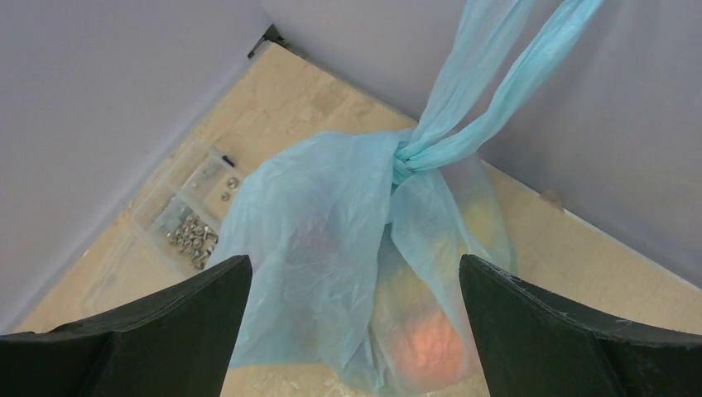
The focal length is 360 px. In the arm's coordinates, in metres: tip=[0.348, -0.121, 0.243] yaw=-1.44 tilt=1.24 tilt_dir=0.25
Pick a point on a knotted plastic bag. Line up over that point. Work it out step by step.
Knotted plastic bag: at (314, 215)
Going straight down, the gripper lands at: (404, 301)
Gap right in the picture ≈ -0.038 m
Gap up in the picture ≈ 0.043 m
Picture right, in the arm's axes = (cos(yaw), sin(yaw)) = (cos(-1.44), sin(-1.44)) = (0.130, -0.991)
Picture up, in the arm's axes = (-sin(yaw), cos(yaw)) = (0.991, 0.130)
Move = gap right × picture right + gap up × picture up = -0.038 × (0.130, -0.991) + 0.043 × (0.991, 0.130) = (0.038, 0.043) m
New position = tip + move = (0.348, -0.121) + (0.038, 0.043) = (0.386, -0.078) m
Distance to move = √(0.038² + 0.043²) = 0.057 m
Lined up to begin with (within 0.02 m)? 0.057 ≥ 0.02, so no
